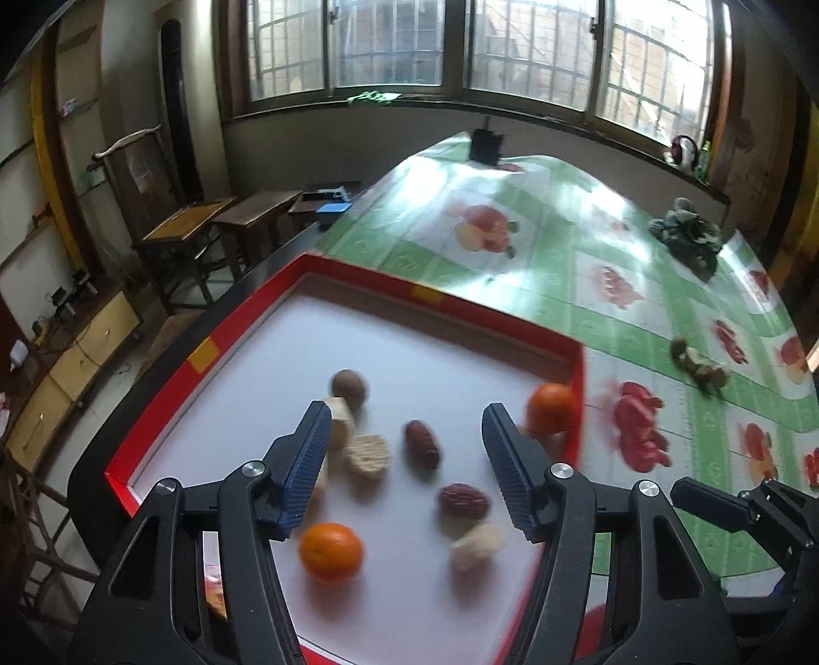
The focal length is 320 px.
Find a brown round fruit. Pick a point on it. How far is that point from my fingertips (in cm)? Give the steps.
Where the fingertips would meet: at (405, 416), depth ≈ 13.1 cm
Brown round fruit: at (348, 384), depth ≈ 18.8 cm
Ahead = object depth - fingertip depth = 18.8 - 13.1 = 5.7 cm
Right of the fingertips ≈ -3.5 cm
Down from the fingertips ≈ -0.4 cm
Straight-line distance = sqrt(ahead^2 + right^2 + down^2) = sqrt(5.7^2 + (-3.5)^2 + (-0.4)^2) = 6.7 cm
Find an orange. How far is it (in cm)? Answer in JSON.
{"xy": [331, 550], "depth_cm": 11.7}
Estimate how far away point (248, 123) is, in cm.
133.1
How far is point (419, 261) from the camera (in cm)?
32.7
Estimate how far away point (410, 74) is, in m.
1.18
